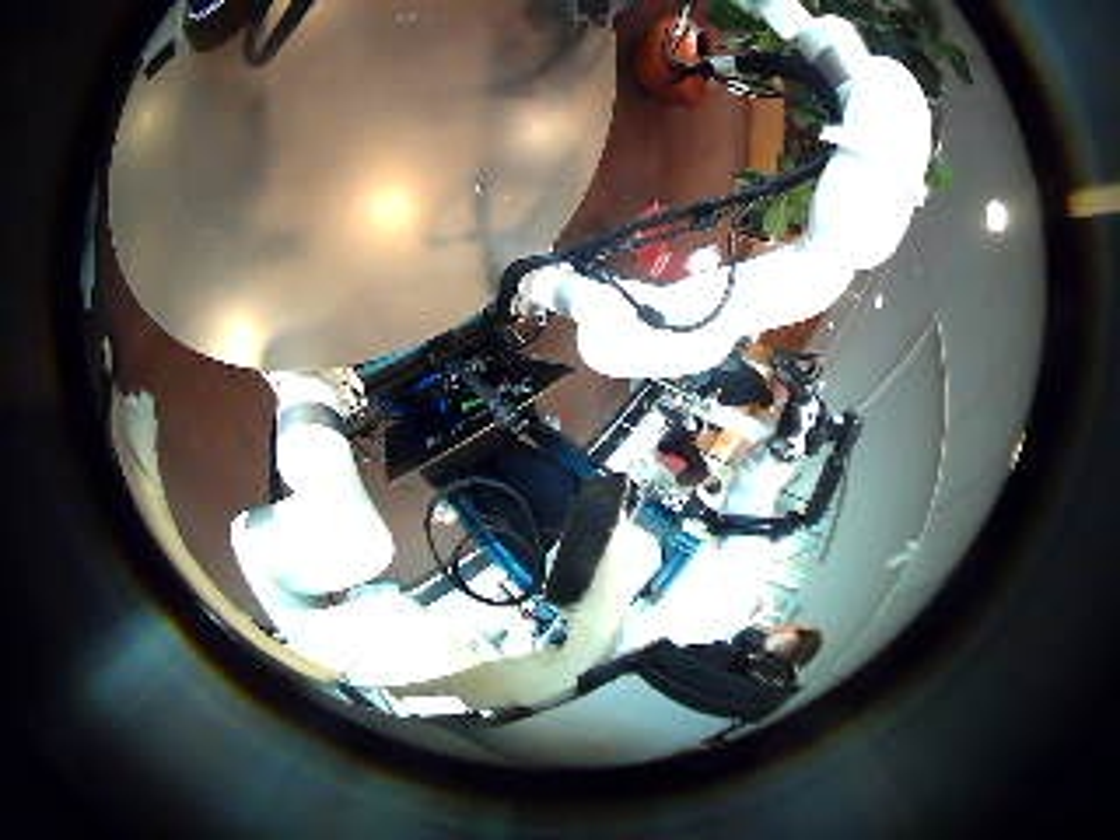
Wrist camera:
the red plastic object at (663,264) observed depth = 162.0 centimetres
